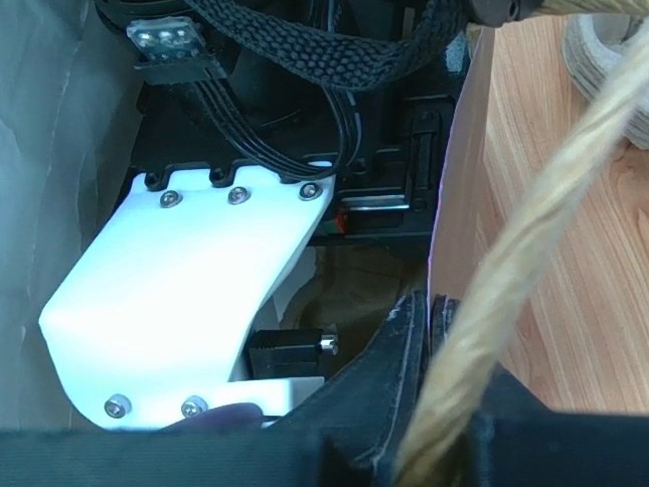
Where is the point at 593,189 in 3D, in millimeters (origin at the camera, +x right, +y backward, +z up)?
(168, -386, 34)

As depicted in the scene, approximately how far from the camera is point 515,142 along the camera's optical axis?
39.8cm

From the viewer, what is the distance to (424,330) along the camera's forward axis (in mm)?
123

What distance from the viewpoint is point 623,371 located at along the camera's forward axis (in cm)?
36.5

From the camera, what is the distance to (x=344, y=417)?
0.274 feet

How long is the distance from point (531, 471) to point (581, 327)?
0.37 meters

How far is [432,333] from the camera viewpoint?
0.394 ft

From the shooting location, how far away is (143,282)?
181mm

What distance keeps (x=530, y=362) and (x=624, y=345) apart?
0.06m

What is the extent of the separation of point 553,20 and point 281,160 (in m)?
0.31

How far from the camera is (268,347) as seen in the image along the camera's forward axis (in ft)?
0.54

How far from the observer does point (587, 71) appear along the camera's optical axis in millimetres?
337

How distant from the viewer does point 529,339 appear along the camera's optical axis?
0.38 metres

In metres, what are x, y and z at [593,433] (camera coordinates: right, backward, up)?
(0.014, -0.033, -0.010)

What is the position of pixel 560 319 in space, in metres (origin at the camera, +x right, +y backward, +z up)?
(0.143, -0.375, -0.046)
